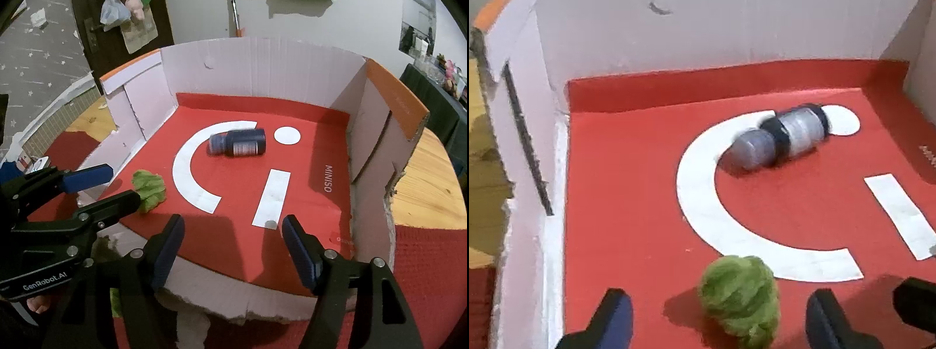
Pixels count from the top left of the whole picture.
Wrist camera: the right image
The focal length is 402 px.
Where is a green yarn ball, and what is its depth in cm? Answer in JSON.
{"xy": [741, 310], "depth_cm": 13.0}
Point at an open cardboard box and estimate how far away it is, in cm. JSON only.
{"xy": [718, 23], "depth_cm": 22.5}
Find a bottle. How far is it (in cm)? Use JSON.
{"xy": [784, 134], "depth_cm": 20.7}
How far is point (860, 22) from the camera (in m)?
0.24
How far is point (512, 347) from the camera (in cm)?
10.2
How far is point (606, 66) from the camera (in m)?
0.22
